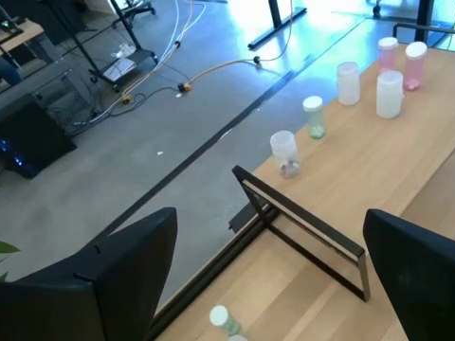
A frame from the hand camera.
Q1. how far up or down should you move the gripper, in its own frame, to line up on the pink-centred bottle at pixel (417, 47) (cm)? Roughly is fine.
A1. Up by 8 cm.

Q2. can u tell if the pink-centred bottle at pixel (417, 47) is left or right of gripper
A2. Right.

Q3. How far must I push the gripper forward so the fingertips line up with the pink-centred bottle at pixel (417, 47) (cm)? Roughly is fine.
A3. 37 cm.

